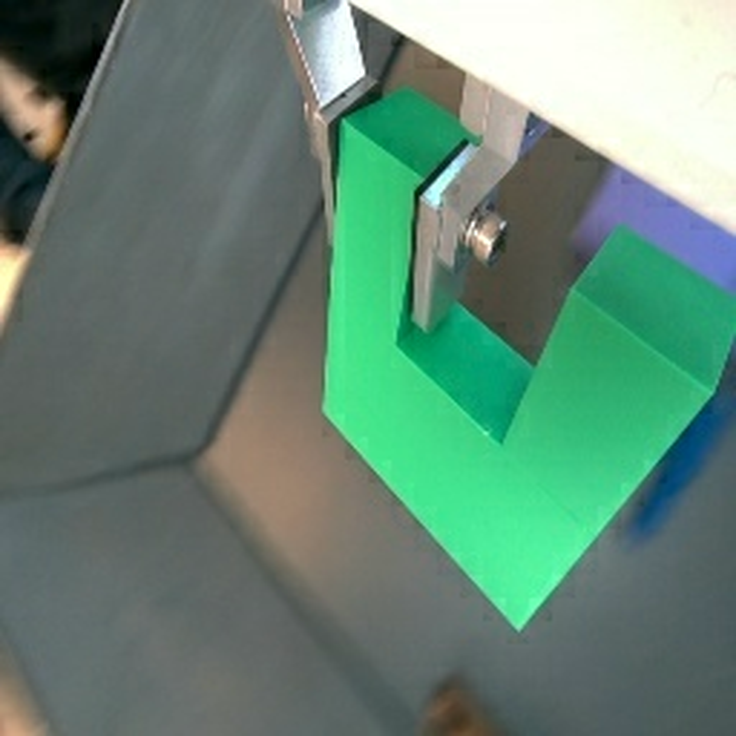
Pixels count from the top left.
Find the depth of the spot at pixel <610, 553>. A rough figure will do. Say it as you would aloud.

three hundred sixty-two millimetres

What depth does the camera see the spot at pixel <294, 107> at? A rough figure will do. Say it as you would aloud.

four hundred forty millimetres

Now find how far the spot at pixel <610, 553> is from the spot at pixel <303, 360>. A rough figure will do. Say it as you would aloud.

three hundred eight millimetres

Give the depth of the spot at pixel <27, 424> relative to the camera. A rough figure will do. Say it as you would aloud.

four hundred twenty millimetres

